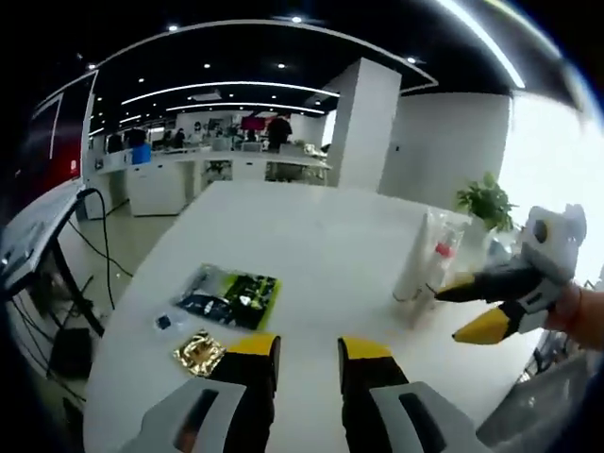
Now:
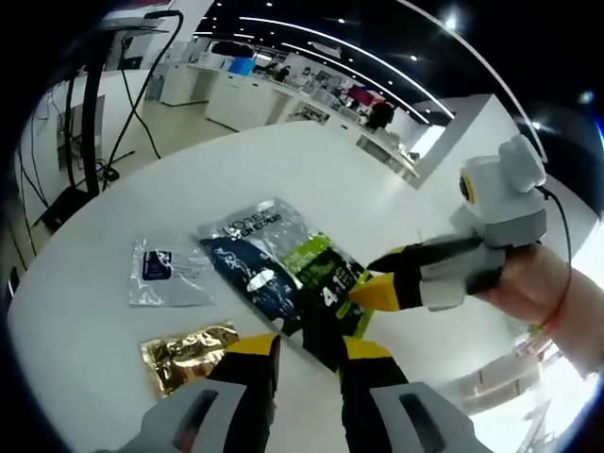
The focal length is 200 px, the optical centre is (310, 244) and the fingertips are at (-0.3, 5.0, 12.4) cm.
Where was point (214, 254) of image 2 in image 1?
[186, 307]
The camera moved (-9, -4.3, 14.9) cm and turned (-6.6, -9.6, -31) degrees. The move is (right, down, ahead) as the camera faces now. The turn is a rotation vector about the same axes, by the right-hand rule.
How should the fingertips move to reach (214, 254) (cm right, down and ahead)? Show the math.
Match in image 1: (186, 307)
Lens distortion: too large to triangulate
Estimated depth ≈ 14.1 cm
Right of the camera ≈ -7.4 cm
Down from the camera ≈ 0.7 cm
From the fingertips = (right, down, depth) − fingertips = (-7.4, 0.7, 14.1) − (-0.3, 5.0, 12.4) = (-7.1, -4.3, 1.7) cm
Between the fingers? no
